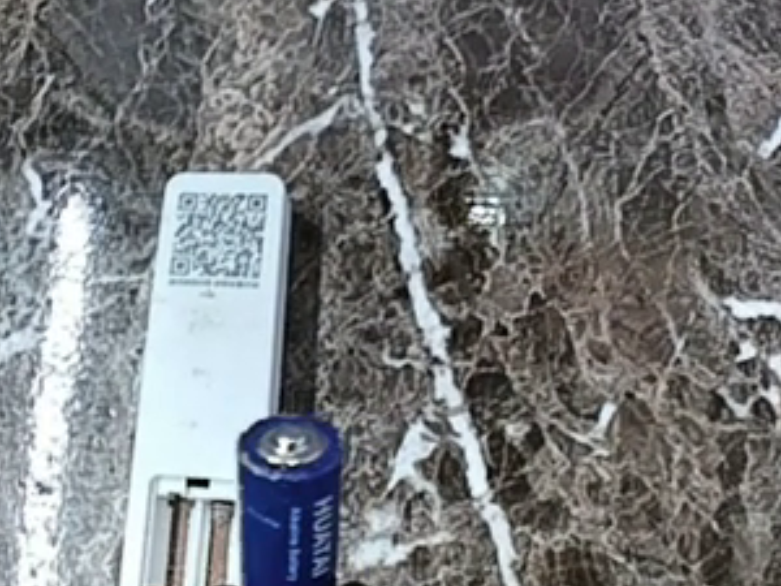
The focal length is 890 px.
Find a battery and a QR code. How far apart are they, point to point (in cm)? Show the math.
Battery: at (287, 454), depth ≈ 8.0 cm
QR code: at (217, 225), depth ≈ 25.0 cm
Gap across the image ≈ 2.2 cm
Depth gap = 25.0 − 8.0 = 17.0 cm
Total distance = √(gap across the image² + depth gap²) = √(2.2² + 17.0²) = 17.1 cm
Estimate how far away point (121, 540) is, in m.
0.23
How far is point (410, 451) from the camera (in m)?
0.23
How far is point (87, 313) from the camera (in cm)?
26.4
